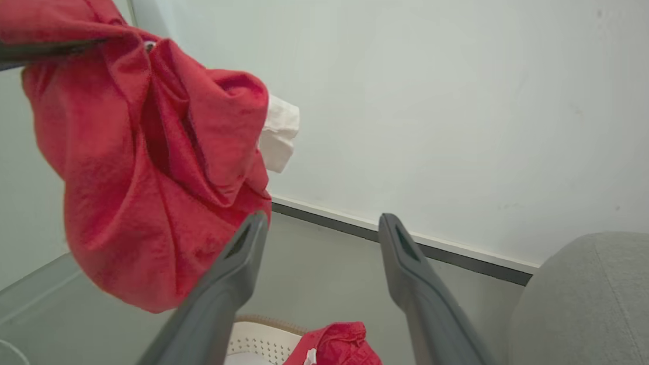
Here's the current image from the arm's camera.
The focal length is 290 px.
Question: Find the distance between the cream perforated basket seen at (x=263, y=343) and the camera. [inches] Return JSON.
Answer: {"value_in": 18.5}

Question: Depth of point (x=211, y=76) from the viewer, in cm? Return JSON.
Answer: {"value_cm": 15.7}

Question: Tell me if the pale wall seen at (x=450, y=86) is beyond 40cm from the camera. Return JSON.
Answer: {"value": true}

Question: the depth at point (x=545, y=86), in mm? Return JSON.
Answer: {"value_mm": 518}

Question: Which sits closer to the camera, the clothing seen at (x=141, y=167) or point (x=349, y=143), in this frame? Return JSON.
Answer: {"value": "clothing seen at (x=141, y=167)"}

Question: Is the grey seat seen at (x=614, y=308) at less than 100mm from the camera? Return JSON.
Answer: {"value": false}

